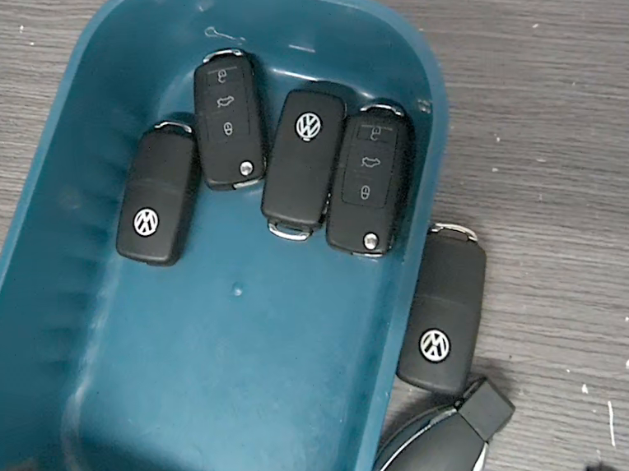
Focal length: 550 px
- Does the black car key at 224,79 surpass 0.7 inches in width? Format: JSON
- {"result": true}
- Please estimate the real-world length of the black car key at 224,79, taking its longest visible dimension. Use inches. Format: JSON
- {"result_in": 2.5}
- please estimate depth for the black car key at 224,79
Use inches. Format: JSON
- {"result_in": 10.7}
